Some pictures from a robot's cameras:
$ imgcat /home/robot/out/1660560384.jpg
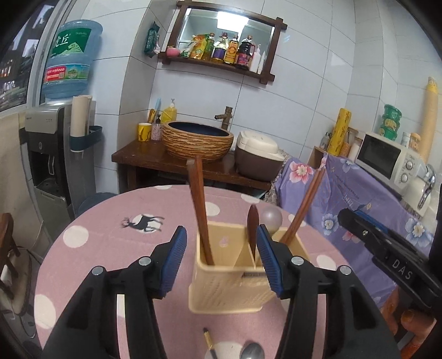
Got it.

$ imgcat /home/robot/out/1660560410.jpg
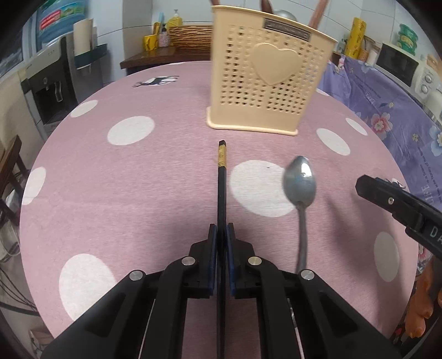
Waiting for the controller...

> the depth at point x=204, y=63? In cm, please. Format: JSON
{"result_cm": 43.9}
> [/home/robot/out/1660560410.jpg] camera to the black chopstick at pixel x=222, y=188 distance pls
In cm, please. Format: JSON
{"result_cm": 15.2}
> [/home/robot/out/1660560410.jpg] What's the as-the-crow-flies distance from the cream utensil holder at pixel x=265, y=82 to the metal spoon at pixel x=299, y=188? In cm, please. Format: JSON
{"result_cm": 12.0}
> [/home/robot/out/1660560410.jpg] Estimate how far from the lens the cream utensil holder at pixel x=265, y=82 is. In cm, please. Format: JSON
{"result_cm": 16.1}
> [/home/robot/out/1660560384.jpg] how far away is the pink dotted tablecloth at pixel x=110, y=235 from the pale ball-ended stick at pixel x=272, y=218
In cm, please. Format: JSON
{"result_cm": 33.7}
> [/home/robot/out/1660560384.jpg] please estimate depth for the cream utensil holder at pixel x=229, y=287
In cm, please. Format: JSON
{"result_cm": 17.5}
